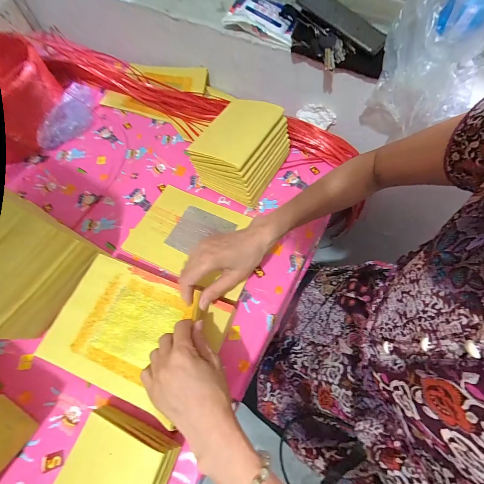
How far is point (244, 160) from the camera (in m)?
0.44
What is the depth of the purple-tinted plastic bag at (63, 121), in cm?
59.7
